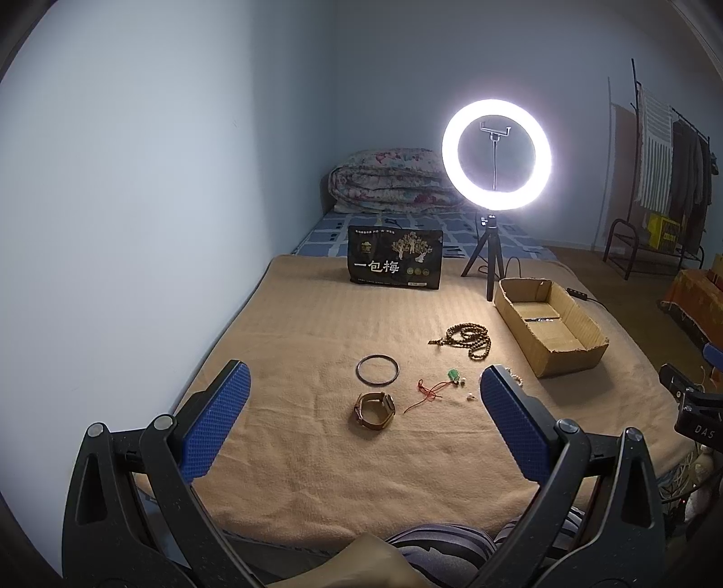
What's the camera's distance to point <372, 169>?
It's roughly 128.1 cm from the lens.
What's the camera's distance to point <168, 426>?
It's roughly 6.3 cm from the lens.
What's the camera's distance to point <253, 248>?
It's roughly 70.1 cm from the lens.
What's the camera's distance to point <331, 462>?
It's roughly 30.9 cm from the lens.
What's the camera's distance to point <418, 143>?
It's roughly 162.8 cm from the lens.
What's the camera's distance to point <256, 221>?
It's roughly 70.4 cm from the lens.
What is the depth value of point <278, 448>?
Its depth is about 32.4 cm.
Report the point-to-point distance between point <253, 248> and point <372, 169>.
Roughly 81.8 cm in a straight line.
